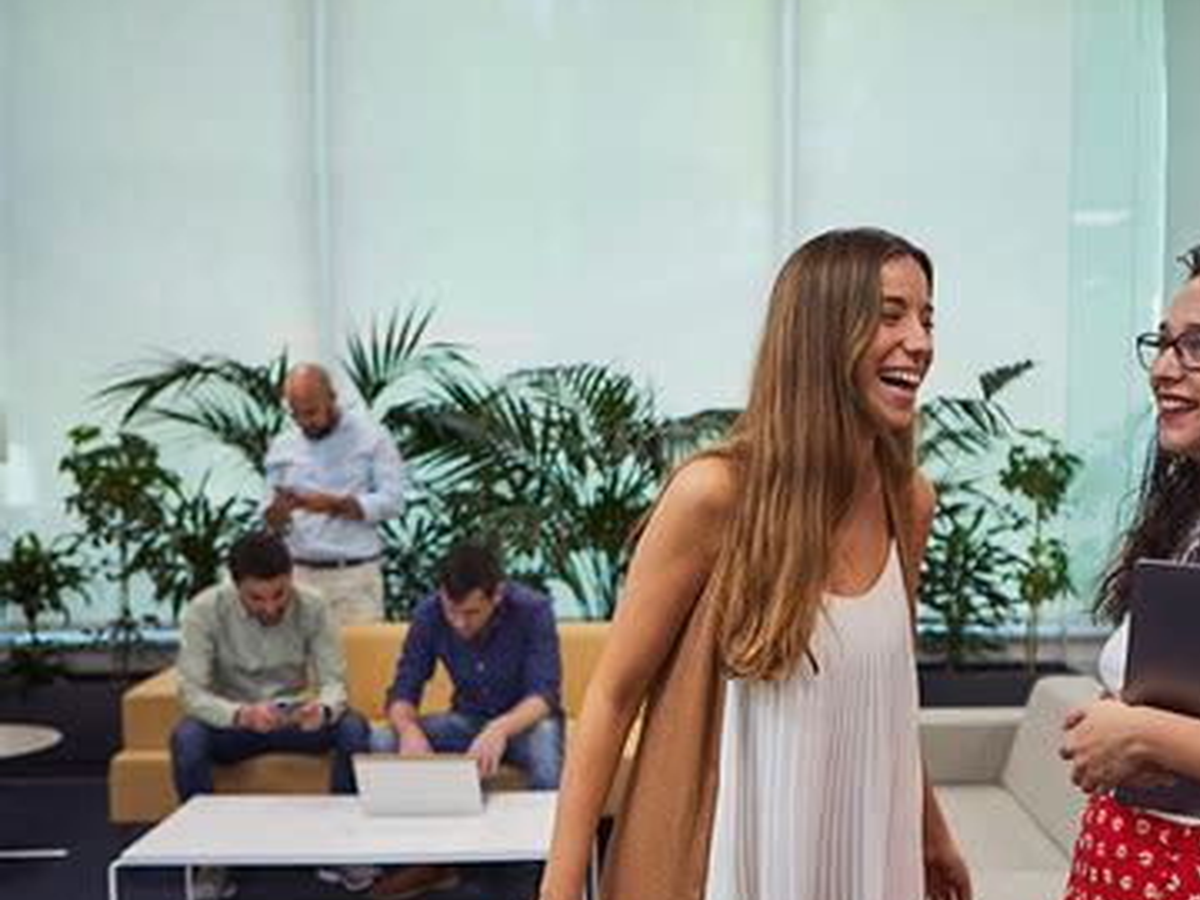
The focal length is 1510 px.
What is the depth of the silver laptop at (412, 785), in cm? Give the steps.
Edge pixels: (356, 785), (483, 786)
Physical size ≈ 35.2 cm
Size in pixels = √((483 − 356)² + (786 − 785)²) = 127 px
Depth = focal length × physical size ÷ size in pixels = 1510 × 35.2 ÷ 127 = 418.5 cm
